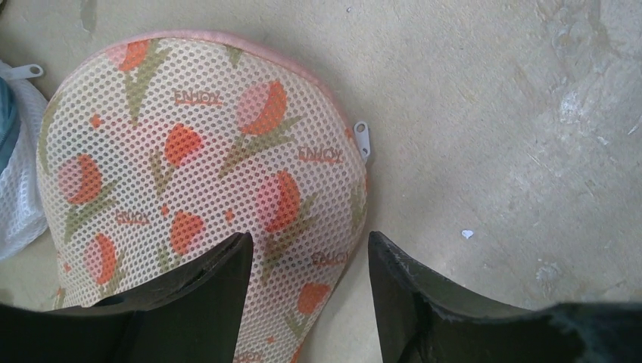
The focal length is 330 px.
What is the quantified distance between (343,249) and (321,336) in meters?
0.077

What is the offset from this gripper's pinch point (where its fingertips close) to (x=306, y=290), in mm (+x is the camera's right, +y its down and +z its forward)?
(-2, 30, 17)

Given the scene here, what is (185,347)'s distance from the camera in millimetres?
77

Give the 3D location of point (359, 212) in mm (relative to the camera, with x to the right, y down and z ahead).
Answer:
(17, 14, 165)

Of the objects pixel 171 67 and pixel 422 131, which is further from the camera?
pixel 422 131

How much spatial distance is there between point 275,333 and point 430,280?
0.113 meters

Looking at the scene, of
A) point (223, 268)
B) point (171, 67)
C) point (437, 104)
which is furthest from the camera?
point (437, 104)

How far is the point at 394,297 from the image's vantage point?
0.096 m

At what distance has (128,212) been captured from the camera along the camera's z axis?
0.172 metres

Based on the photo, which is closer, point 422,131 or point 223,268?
point 223,268

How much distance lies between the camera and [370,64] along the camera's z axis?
0.178 metres

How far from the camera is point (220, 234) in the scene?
0.161m

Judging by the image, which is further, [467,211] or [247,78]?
[467,211]

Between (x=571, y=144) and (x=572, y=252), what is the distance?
0.057 meters

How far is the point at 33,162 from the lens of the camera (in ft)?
0.657

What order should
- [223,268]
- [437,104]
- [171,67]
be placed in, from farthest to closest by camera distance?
[437,104], [171,67], [223,268]

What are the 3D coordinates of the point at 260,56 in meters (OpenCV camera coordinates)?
(-0.030, -0.061, 0.153)

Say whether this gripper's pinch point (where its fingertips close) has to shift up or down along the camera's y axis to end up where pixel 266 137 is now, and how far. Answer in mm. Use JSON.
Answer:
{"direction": "up", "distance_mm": 47}

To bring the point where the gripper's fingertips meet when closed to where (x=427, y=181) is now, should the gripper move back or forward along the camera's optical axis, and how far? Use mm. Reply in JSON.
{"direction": "forward", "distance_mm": 31}

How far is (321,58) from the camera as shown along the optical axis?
0.183 metres

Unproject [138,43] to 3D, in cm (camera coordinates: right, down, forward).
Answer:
(-8.7, -6.6, 15.0)

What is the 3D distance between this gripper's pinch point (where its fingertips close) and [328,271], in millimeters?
29

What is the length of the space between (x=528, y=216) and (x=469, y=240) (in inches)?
1.28

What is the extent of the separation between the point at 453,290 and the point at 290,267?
95 mm

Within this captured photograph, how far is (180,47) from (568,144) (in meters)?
0.193

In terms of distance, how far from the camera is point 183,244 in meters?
0.165

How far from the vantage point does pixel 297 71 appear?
157 millimetres
